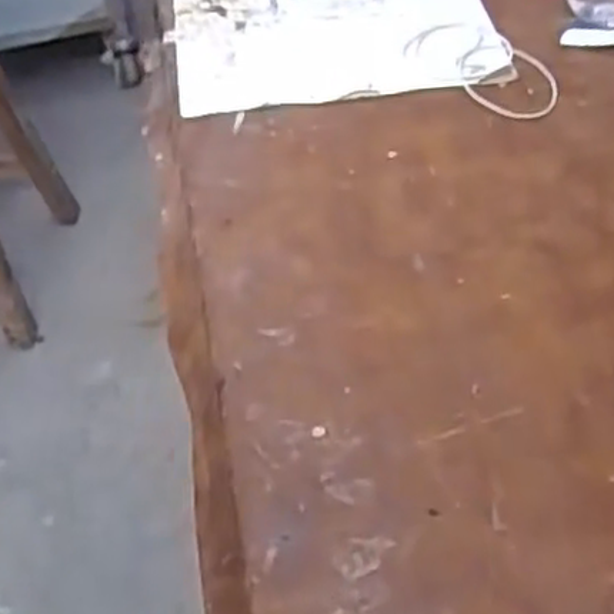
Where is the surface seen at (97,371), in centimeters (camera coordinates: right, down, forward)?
(-29.0, 8.5, 144.4)

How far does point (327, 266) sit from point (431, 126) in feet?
0.469

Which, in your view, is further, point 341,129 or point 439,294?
point 341,129

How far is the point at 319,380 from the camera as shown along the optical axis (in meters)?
0.500

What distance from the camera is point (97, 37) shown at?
176.8cm

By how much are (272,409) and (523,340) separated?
133 mm

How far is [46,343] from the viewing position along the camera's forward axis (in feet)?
4.843

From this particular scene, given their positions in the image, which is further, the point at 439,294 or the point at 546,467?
the point at 439,294

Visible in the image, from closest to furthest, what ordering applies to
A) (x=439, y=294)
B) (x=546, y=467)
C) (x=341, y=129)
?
(x=546, y=467)
(x=439, y=294)
(x=341, y=129)

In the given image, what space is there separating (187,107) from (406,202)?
0.178m

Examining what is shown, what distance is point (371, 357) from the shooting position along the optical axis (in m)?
0.507

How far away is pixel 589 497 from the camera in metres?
0.446

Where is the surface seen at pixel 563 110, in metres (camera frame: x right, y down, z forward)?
(0.173, -0.132, 0.637)

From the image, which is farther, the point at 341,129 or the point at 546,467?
the point at 341,129

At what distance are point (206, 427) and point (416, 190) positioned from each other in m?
0.184

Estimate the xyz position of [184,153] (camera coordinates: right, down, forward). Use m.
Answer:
(-0.077, -0.099, 0.628)

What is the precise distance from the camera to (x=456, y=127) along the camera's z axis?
632mm

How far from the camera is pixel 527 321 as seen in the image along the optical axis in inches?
20.32

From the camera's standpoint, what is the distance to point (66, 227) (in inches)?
63.46

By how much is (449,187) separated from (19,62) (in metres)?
1.482

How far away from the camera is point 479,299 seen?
1.747ft

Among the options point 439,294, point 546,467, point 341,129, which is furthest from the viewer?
point 341,129

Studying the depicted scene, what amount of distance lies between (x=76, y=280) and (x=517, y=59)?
101.9 centimetres
